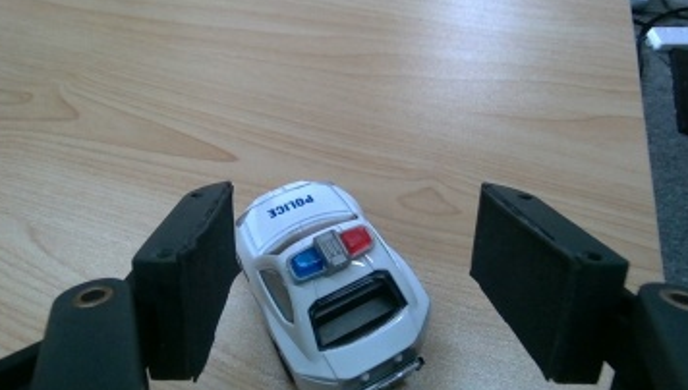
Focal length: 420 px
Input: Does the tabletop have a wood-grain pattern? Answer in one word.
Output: Yes
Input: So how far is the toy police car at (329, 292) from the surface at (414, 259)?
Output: approx. 50 millimetres
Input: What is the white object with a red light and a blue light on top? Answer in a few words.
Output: A toy police car
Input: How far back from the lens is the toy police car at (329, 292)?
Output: approx. 98 millimetres
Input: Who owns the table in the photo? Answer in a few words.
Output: Can't tell from the photo
